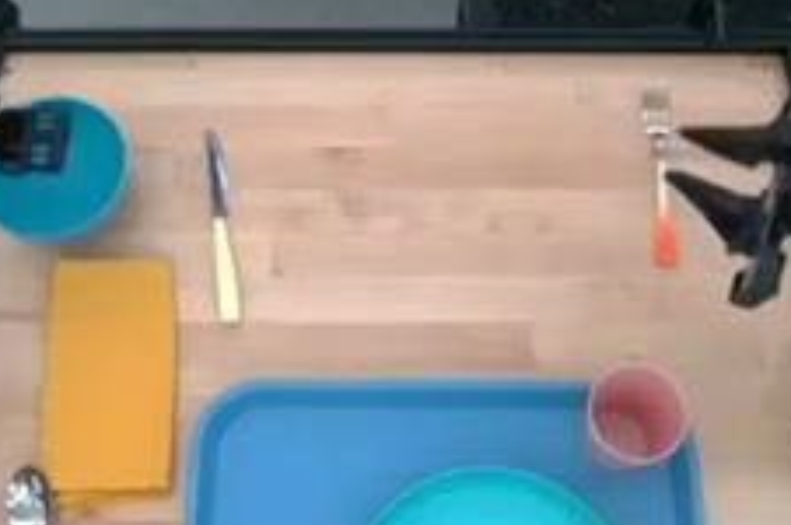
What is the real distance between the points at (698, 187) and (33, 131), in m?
0.540
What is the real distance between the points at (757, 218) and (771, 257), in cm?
3.0
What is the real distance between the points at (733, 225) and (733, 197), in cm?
3.1
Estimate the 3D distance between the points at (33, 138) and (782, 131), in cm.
59.9
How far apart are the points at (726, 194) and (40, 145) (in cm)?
55.2
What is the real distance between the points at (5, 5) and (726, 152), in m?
0.574
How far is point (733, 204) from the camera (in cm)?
82.7
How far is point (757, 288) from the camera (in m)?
0.794
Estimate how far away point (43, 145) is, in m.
0.932
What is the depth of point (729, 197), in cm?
82.9
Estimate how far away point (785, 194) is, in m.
0.830
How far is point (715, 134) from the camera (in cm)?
85.1
